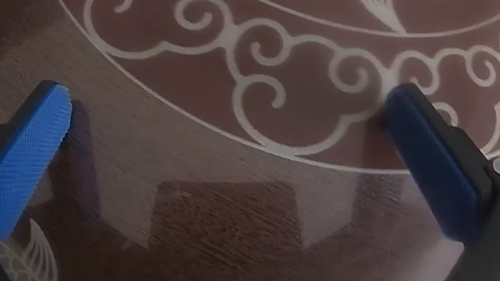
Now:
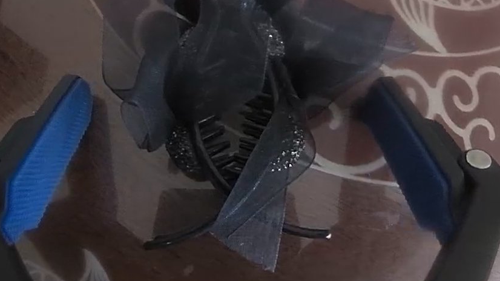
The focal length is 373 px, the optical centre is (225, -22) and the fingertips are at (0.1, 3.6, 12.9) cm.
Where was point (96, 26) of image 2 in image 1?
[51, 4]
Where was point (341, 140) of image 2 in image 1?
[288, 120]
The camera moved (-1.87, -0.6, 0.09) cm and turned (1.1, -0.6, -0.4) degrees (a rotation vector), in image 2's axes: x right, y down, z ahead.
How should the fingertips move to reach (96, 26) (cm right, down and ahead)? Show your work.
In image 1: (51, 4)
Lens distortion: too large to triangulate
Depth ≈ 13.8 cm
Right of the camera ≈ -5.0 cm
Down from the camera ≈ 1.9 cm
From the fingertips = (right, down, depth) - fingertips = (-5.0, 1.9, 13.8) - (0.1, 3.6, 12.9) = (-5.1, -1.7, 0.9) cm
Is that point where the fingertips would close? no
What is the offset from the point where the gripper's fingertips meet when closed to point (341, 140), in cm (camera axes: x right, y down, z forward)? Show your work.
In image 1: (288, 120)
Lens distortion: too large to triangulate
Depth ≈ 11.1 cm
Right of the camera ≈ 3.8 cm
Down from the camera ≈ 5.4 cm
From the fingertips = (right, down, depth) - fingertips = (3.8, 5.4, 11.1) - (0.1, 3.6, 12.9) = (3.7, 1.8, -1.8) cm
Is that point where the fingertips would close? maybe
